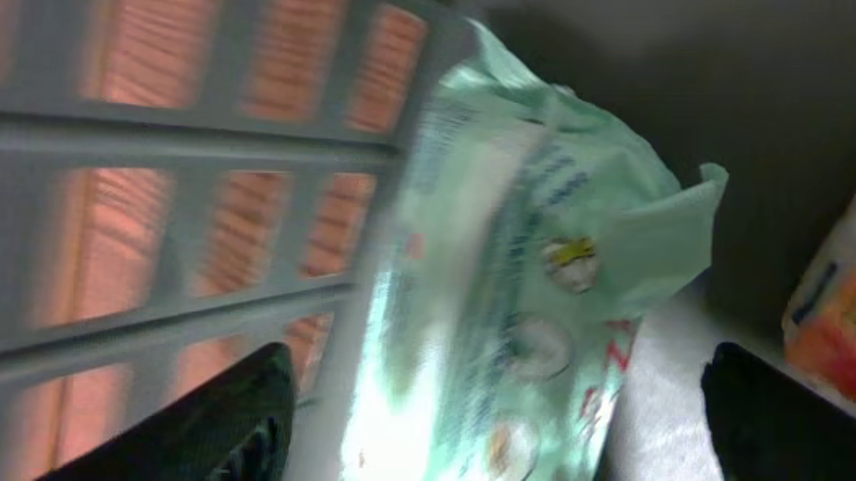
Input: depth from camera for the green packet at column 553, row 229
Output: approx. 3.5in
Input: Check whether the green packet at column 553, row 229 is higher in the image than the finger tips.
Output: yes
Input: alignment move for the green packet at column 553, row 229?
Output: 0.4in right, 1.1in up
